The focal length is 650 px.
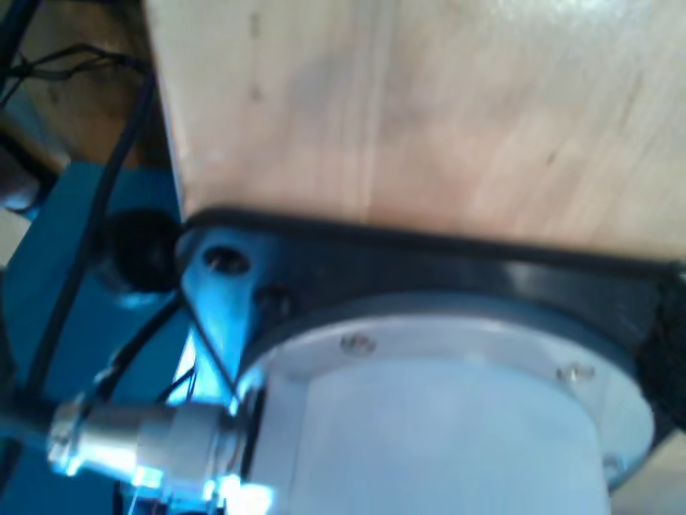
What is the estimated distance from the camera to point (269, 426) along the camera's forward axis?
0.166 m

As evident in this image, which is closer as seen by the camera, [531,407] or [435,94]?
[435,94]

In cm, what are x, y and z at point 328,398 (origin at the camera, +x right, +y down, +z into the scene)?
(-0.3, 3.4, 16.2)

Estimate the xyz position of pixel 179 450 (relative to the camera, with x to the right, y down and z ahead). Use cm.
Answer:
(-4.1, 4.8, 16.8)

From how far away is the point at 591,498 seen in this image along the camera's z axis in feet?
0.506

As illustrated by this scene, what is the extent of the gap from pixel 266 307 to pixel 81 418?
0.058 m

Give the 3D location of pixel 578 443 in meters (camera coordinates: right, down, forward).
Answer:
(0.058, 0.045, 0.162)

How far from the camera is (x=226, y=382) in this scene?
0.604ft

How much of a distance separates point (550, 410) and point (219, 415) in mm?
84

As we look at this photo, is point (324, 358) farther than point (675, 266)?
Yes

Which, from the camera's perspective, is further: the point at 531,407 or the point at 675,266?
the point at 531,407

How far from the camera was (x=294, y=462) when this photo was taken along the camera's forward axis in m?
0.157

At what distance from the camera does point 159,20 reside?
12.3 centimetres

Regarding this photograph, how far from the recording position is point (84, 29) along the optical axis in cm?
109.3

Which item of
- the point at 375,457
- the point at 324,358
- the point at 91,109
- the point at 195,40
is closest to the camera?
the point at 195,40

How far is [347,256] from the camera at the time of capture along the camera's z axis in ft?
0.528

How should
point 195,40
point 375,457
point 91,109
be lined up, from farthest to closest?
point 91,109
point 375,457
point 195,40

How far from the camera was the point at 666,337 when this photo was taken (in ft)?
0.418

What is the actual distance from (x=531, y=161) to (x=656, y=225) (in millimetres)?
35

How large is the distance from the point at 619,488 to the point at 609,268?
127 millimetres

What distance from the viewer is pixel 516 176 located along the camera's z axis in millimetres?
140

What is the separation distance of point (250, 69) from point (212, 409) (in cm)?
9.0

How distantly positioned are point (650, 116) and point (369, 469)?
92 mm
